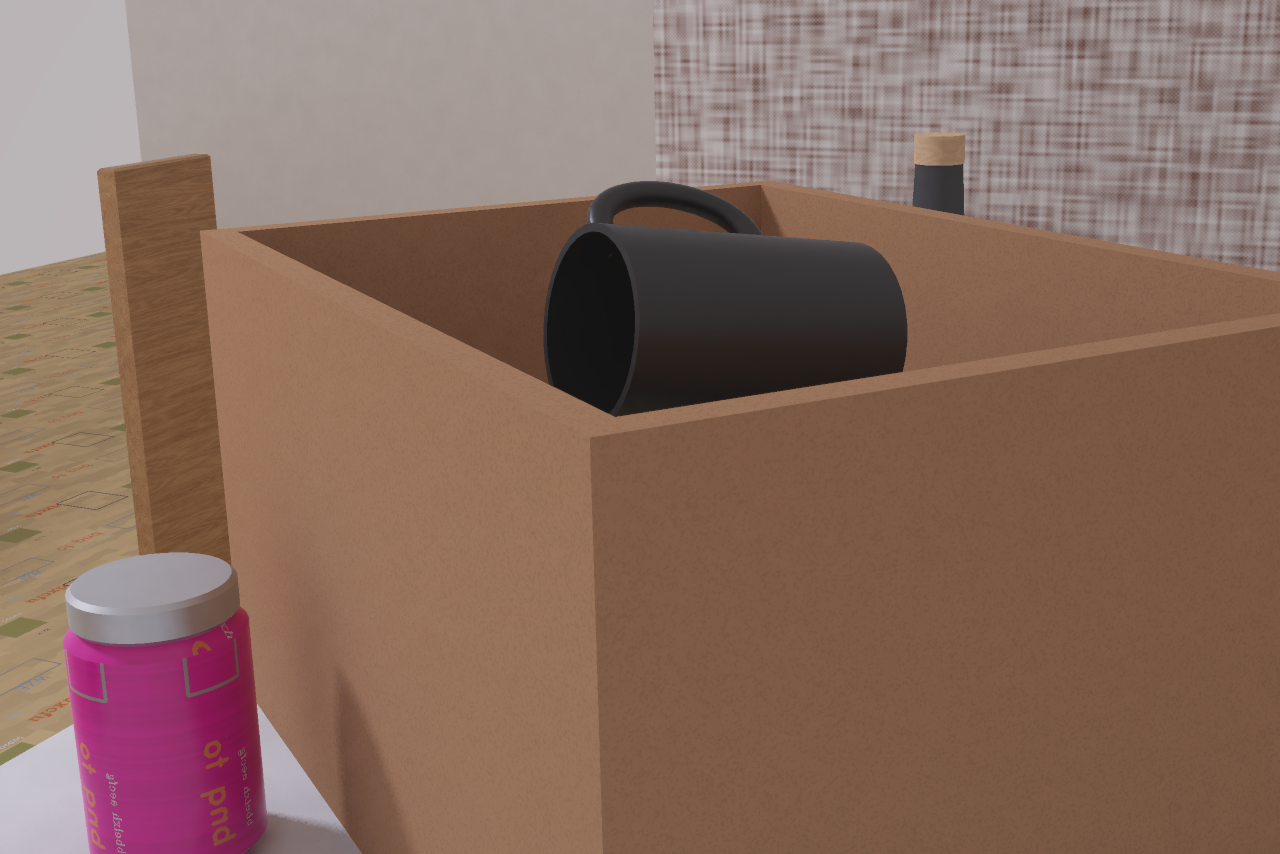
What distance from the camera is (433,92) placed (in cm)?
498.3

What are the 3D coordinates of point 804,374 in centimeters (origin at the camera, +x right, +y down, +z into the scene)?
(5.8, -1.9, 57.1)

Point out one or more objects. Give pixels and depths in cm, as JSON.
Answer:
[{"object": "mug", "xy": [711, 308], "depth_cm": 54.9}]

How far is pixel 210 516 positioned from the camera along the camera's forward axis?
2766mm

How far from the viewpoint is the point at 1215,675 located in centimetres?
50.6

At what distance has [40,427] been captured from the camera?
4039mm

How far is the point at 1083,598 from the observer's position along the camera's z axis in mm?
472

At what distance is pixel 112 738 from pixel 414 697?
0.131m

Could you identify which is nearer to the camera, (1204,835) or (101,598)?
(1204,835)

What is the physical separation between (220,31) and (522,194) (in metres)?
1.392

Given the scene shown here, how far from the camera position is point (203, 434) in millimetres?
2730

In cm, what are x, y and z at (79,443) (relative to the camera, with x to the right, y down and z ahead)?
(-134.6, 4.0, 388.7)

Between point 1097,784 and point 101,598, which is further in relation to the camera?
point 101,598

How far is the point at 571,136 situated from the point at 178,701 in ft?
13.866

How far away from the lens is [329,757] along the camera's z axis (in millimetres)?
652

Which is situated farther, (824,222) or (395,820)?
(824,222)

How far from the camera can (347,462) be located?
22.36 inches

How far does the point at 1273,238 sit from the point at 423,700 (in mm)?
817
